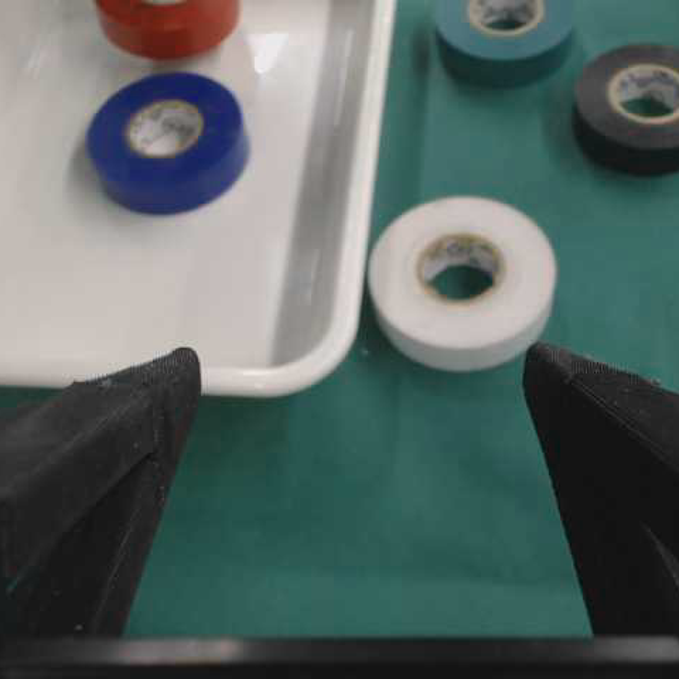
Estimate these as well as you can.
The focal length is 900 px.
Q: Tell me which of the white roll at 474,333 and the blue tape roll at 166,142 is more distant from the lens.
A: The blue tape roll is the more distant one.
